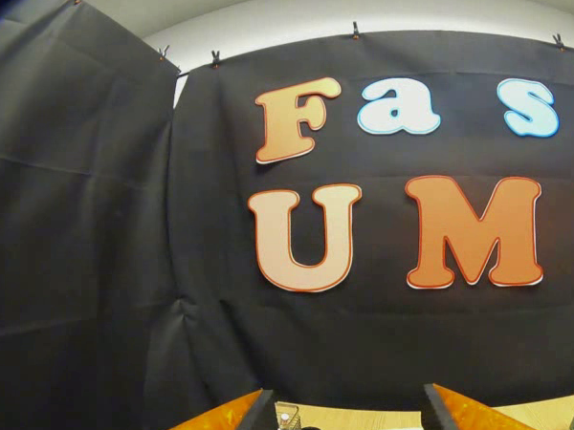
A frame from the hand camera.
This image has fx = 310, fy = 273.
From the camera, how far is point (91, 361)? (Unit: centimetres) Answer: about 51.3 centimetres
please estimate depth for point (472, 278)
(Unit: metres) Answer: about 0.624 metres
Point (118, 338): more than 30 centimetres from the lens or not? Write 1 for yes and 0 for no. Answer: 1
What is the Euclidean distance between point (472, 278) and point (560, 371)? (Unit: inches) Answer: about 17.4 inches
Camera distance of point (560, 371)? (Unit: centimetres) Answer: about 47.1 centimetres
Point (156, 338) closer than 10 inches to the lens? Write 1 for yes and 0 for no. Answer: 0
